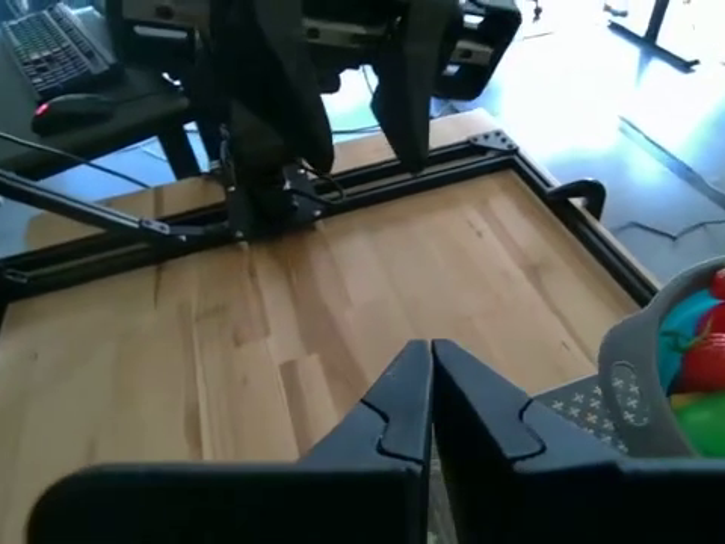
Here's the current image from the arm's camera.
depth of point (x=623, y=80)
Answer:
265.1 centimeters
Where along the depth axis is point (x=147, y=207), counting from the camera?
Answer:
75.9 centimeters
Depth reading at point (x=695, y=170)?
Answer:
204.0 centimeters
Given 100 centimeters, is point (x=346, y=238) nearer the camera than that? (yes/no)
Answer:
yes
